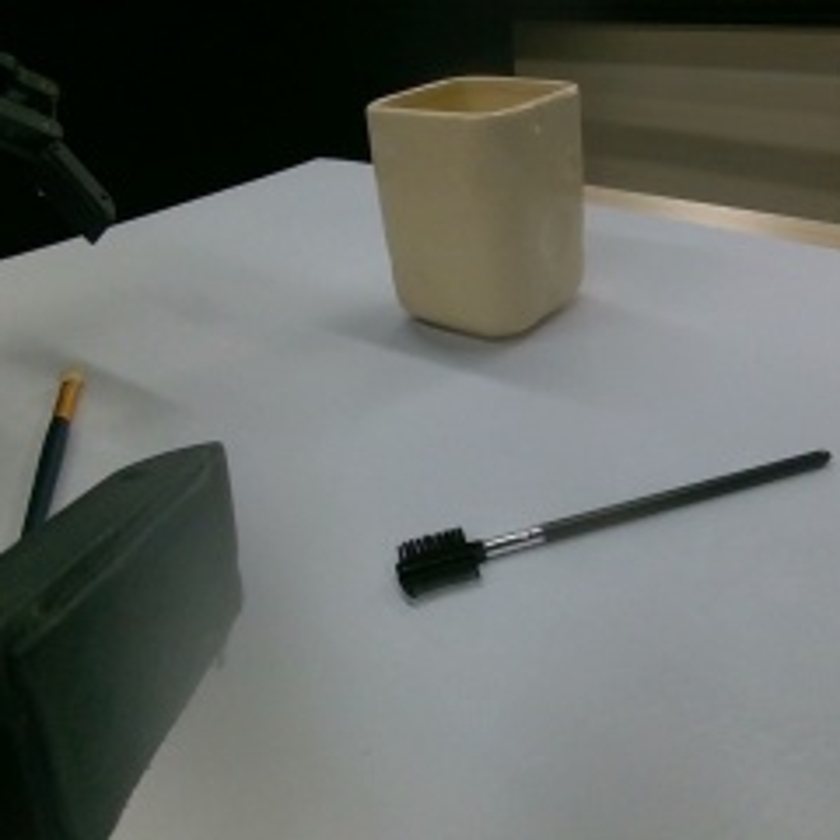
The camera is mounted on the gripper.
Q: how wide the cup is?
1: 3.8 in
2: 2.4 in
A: 1
